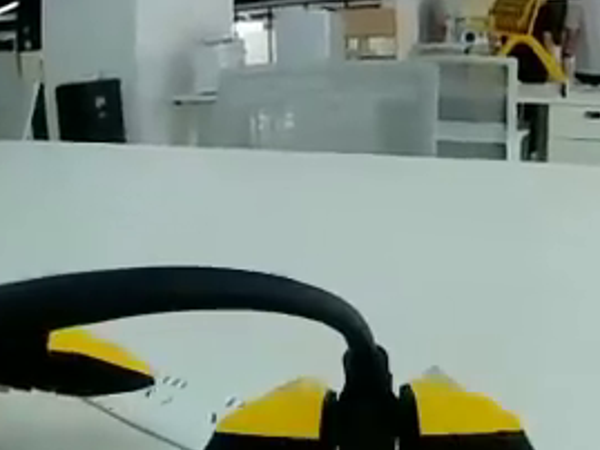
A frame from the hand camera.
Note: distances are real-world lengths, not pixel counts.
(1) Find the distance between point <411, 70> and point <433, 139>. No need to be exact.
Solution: Roughly 12 centimetres.
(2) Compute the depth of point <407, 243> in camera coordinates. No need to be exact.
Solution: 41 centimetres, roughly.
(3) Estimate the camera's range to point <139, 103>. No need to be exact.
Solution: It's 257 centimetres away.
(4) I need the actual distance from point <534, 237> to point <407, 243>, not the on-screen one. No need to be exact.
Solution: Best guess: 12 centimetres.
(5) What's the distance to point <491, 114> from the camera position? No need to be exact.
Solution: About 179 centimetres.
